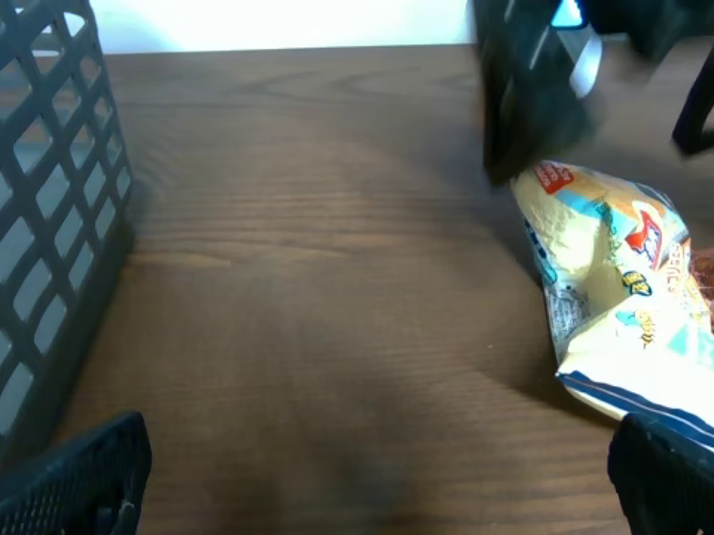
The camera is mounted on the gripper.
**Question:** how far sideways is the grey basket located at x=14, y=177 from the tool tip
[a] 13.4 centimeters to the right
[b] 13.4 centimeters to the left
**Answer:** b

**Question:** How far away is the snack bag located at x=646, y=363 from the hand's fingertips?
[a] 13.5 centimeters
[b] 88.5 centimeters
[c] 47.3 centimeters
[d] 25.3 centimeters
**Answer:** a

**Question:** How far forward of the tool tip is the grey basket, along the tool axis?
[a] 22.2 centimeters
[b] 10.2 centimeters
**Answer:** b

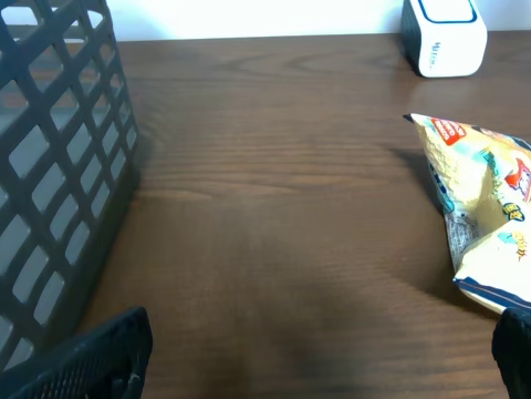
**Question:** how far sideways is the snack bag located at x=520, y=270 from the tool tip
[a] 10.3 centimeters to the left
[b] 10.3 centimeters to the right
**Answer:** b

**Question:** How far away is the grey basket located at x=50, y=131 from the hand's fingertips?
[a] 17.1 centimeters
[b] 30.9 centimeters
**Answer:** a

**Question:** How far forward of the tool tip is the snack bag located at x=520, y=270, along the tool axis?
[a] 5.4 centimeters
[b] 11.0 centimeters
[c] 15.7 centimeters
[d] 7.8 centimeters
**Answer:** d

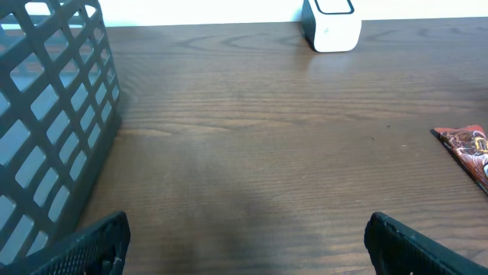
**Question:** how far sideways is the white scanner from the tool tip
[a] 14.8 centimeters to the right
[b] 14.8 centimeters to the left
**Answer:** a

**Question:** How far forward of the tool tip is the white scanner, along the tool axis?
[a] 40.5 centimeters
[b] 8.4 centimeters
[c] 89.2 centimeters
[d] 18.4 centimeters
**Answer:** a

